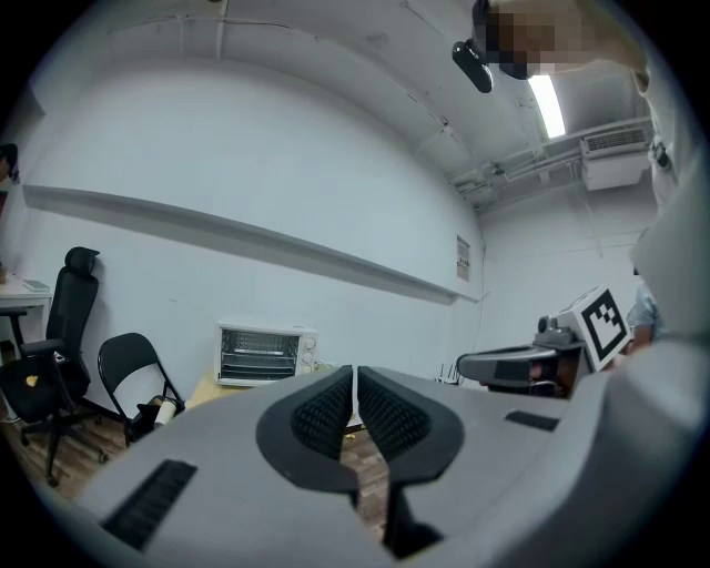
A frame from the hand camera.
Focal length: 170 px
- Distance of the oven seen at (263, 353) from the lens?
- About 829 millimetres
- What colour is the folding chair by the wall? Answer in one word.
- Black
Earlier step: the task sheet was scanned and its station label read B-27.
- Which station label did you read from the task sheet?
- Station label B-27
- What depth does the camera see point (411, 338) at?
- About 1639 millimetres
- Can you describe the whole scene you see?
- Your two dark gripper jaws are in front, in a room with pale walls and pipes along the ceiling. A white toaster oven sits near the wall, with black chairs to the left and a similar gripper device with a black-and-white marker to the right. People are partly visible at the edges of the view.
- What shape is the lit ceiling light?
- It is a long, narrow rectangle.
